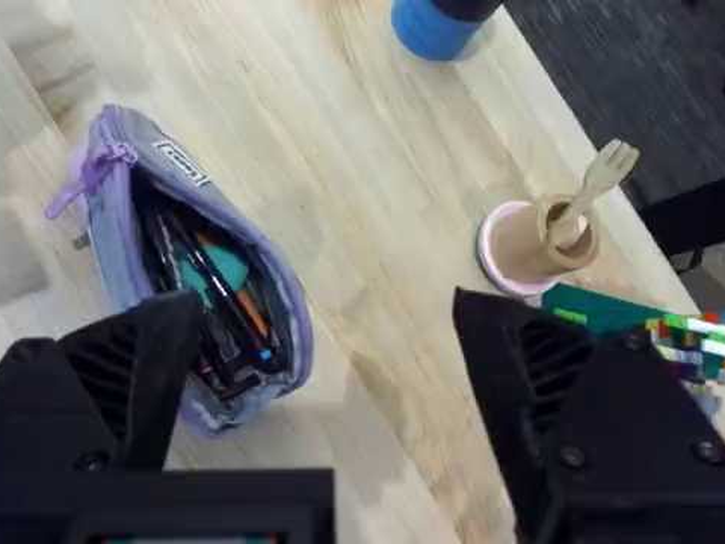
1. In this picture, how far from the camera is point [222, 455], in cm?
37.4 cm
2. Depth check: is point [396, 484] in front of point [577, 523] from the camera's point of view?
no
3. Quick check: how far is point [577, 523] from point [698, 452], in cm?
3.1 cm
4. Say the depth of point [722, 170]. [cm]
180.6 cm
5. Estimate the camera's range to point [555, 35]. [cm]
169.6 cm
